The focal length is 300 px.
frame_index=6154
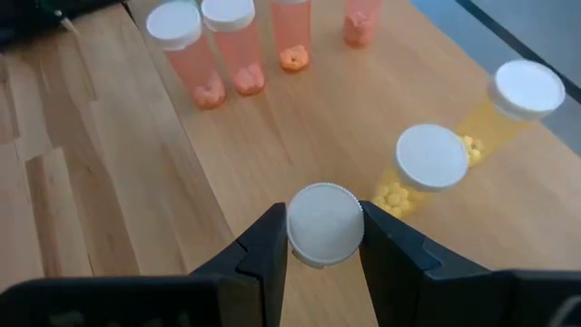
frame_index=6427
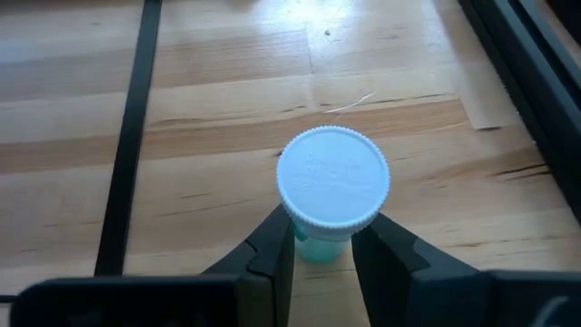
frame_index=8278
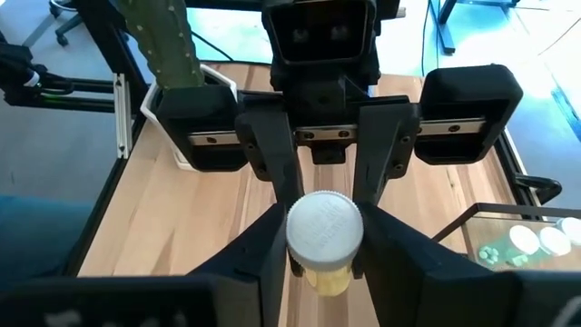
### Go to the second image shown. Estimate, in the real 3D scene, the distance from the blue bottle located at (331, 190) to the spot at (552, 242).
11.8 centimetres

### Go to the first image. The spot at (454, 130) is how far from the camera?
18.2 centimetres

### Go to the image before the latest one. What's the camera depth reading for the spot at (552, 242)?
12.2 centimetres

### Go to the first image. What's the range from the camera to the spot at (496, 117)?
13.0 centimetres

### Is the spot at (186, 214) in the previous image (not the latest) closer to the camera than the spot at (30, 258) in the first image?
yep

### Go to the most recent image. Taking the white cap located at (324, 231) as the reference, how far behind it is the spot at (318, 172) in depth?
45.4 centimetres

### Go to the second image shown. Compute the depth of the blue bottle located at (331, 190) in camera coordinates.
6.4 centimetres

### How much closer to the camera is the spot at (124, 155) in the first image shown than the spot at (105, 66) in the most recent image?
152.9 centimetres

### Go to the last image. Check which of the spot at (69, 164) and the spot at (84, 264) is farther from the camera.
the spot at (69, 164)

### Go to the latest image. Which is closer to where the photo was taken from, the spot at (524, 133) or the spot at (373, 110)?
the spot at (373, 110)

